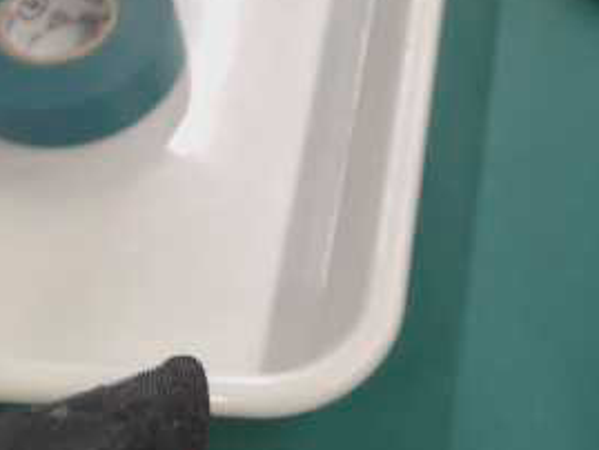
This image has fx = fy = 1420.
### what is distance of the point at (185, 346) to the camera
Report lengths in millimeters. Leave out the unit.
396

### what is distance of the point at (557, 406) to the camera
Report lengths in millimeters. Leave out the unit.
369

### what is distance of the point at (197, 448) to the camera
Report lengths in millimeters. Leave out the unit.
164

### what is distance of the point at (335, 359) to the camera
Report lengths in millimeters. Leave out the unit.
337

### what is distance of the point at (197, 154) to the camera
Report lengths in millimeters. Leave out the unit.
435

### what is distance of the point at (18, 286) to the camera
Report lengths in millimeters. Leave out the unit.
412

